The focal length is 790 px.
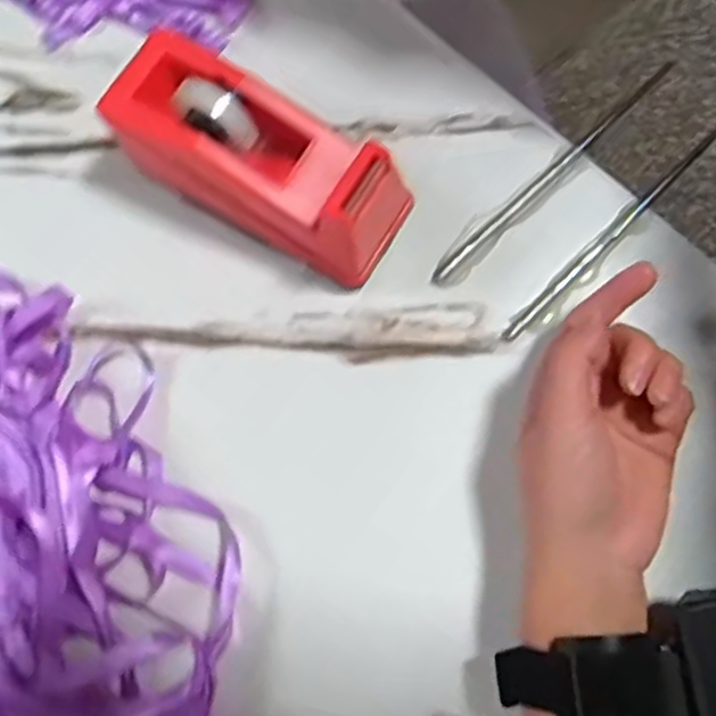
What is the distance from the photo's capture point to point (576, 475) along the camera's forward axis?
0.329 m

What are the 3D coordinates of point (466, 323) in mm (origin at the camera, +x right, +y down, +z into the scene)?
(56, -18, 409)

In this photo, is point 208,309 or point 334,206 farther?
point 208,309

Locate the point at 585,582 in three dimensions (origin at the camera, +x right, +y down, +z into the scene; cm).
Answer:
(9.2, 8.9, 32.5)

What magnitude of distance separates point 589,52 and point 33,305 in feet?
3.536

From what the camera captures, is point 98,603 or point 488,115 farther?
point 488,115

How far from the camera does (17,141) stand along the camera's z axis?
46.8 centimetres

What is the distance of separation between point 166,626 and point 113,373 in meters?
0.125

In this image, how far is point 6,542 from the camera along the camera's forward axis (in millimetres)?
365

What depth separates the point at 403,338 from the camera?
1.327ft

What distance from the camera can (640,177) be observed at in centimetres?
116.8

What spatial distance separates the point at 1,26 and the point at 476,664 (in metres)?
0.460

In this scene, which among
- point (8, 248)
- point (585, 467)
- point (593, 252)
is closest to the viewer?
point (585, 467)

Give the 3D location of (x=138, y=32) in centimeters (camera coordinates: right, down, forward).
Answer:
(-13.4, -19.8, 47.3)

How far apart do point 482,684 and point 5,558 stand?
8.54 inches

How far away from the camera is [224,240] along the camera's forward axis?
0.432 metres

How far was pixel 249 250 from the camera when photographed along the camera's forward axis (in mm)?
428

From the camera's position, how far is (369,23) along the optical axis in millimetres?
460

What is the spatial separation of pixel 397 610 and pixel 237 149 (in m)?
0.257

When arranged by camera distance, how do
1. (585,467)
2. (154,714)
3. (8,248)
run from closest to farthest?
(585,467) < (154,714) < (8,248)

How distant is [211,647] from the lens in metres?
0.371

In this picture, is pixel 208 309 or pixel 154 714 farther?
pixel 208 309

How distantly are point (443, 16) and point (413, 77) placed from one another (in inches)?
24.47
